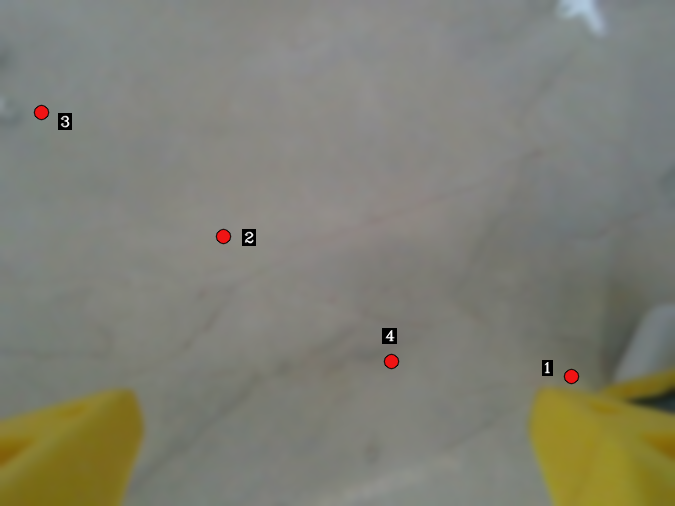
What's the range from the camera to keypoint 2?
155 mm
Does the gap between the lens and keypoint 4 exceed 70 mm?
Yes
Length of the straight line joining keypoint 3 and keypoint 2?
75 mm
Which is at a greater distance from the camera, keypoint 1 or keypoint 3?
Keypoint 1
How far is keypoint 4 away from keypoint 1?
93 mm
